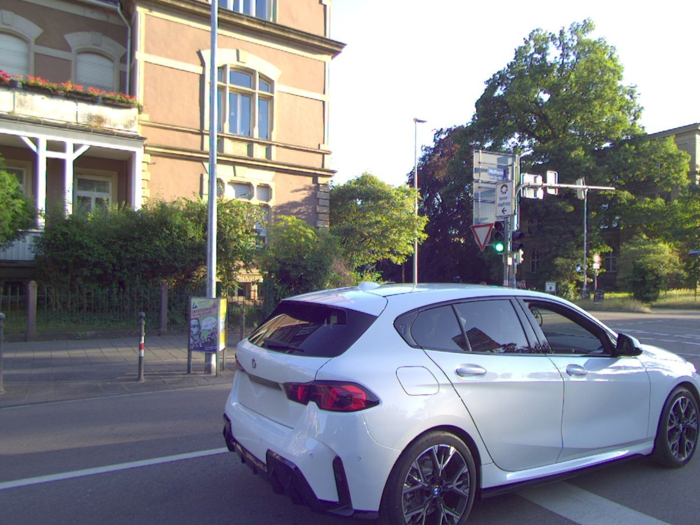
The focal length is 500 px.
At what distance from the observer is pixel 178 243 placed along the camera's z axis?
13783 mm

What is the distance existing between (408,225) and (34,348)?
49.8ft

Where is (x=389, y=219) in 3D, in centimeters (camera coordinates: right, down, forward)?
(178, -186, 2266)

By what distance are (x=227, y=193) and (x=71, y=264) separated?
656 cm

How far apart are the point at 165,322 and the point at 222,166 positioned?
22.9 ft

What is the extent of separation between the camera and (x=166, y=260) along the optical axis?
14.1 metres

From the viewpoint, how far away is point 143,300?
1380 cm

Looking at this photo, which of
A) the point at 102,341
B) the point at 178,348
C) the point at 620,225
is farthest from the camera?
the point at 620,225

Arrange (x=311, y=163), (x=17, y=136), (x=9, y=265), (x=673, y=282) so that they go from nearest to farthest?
(x=9, y=265)
(x=17, y=136)
(x=311, y=163)
(x=673, y=282)

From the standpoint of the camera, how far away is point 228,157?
60.9 feet

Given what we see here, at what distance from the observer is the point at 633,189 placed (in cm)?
5098

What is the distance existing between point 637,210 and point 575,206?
589 cm

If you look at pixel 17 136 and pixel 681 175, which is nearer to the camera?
pixel 17 136

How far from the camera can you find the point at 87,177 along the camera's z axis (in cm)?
1793

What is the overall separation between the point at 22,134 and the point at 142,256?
5.43m

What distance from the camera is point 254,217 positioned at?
51.3 feet

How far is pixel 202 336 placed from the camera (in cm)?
845

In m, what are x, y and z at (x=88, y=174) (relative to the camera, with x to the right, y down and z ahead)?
(-9.12, -2.94, 17.64)

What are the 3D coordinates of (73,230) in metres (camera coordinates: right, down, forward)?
(-6.90, -0.76, 12.60)

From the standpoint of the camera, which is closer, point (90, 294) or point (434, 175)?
point (90, 294)

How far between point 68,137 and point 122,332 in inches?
269

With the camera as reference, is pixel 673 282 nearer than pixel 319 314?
No

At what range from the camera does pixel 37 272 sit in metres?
12.8
